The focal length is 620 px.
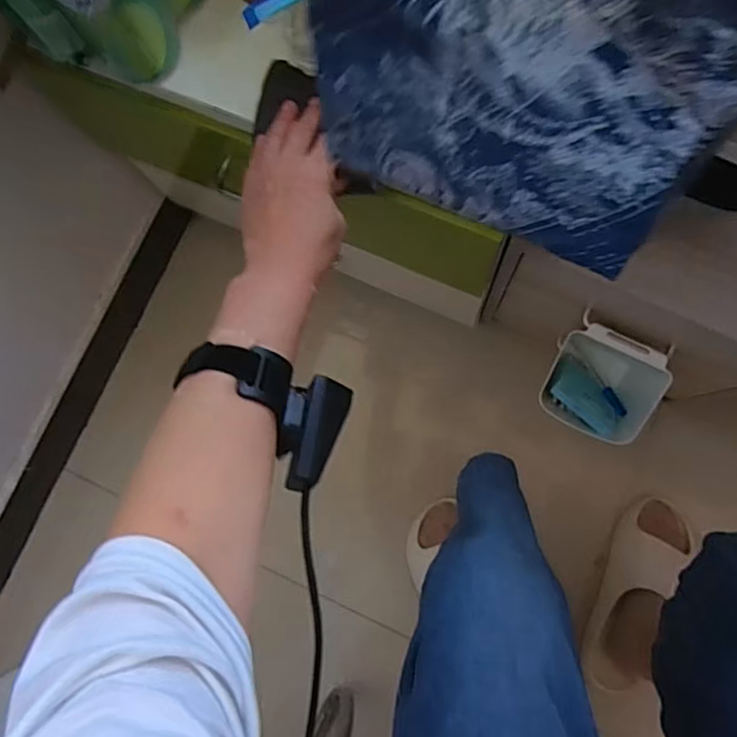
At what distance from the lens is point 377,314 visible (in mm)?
1377

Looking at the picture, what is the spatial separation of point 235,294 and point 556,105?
0.954 feet

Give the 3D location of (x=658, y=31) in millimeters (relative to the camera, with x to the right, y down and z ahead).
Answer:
(58, -68, 121)

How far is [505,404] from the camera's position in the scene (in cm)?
139.2

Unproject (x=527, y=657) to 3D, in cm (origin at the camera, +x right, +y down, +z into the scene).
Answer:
(10.6, 19.2, 41.0)

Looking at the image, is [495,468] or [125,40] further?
[495,468]

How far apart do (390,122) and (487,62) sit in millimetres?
40

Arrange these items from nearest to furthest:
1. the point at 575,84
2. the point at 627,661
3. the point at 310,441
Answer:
the point at 575,84, the point at 310,441, the point at 627,661

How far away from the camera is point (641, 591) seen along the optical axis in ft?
2.585

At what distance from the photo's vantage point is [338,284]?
134.2cm

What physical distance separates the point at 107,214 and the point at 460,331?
0.783m

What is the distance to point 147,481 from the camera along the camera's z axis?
0.301 metres

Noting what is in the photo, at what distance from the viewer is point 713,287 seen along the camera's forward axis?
570mm

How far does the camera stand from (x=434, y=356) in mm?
1408

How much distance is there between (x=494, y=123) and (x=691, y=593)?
21.11 inches

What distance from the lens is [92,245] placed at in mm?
856

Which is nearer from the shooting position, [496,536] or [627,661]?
[496,536]

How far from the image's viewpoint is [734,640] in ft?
1.449

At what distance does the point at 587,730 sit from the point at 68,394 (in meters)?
0.771

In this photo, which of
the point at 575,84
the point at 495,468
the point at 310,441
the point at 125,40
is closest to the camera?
the point at 575,84

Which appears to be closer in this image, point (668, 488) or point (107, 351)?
point (107, 351)

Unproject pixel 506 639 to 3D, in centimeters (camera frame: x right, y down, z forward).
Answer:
(9.3, 18.2, 41.5)

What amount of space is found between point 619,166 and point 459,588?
0.373m
